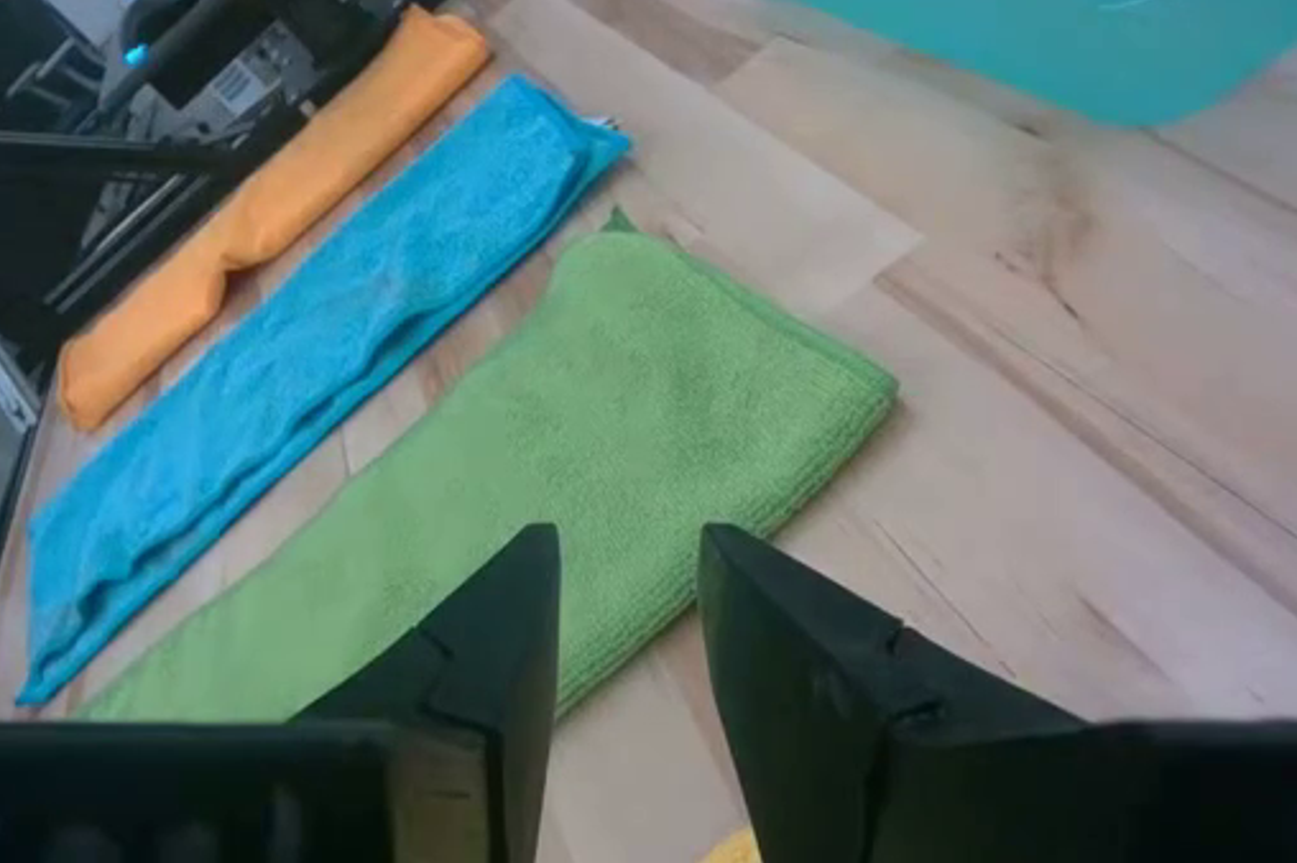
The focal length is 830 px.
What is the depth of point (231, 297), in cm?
55.8
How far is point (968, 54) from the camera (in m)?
0.28
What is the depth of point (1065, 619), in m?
0.17
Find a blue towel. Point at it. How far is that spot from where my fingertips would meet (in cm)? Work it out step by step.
Where the fingertips would meet: at (631, 549), depth ≈ 10.9 cm
Blue towel: at (448, 228), depth ≈ 41.9 cm
Forward = object depth − fingertip depth = 41.9 − 10.9 = 31.0 cm
Right of the fingertips ≈ -6.2 cm
Down from the fingertips ≈ -10.9 cm
Straight-line distance = √(forward² + right² + down²) = √(31.0² + (-6.2)² + (-10.9)²) = 33.4 cm
